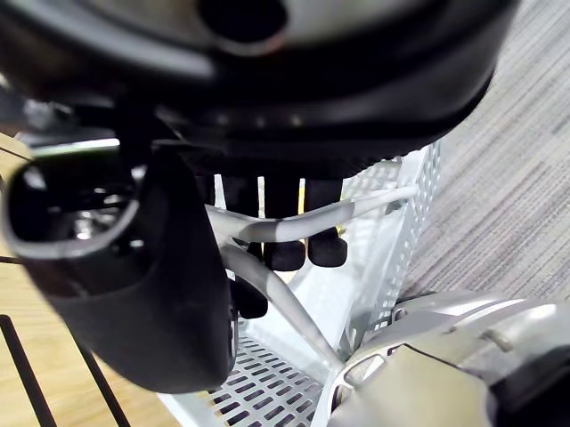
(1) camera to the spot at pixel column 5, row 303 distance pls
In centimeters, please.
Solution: 35.8cm
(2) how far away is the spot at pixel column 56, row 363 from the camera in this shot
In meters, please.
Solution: 0.350m
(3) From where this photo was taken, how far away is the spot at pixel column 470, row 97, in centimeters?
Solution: 6.4cm
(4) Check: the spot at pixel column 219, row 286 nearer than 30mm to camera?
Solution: no
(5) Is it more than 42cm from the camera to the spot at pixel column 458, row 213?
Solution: yes
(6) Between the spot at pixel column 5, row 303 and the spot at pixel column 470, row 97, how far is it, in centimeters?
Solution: 54.1cm
